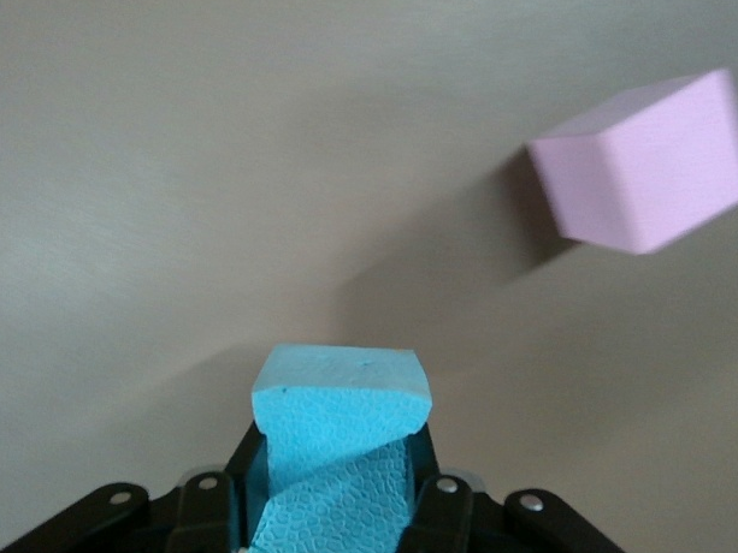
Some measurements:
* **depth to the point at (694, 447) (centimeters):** 30.4
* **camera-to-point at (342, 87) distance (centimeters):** 23.2
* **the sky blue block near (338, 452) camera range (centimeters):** 14.4
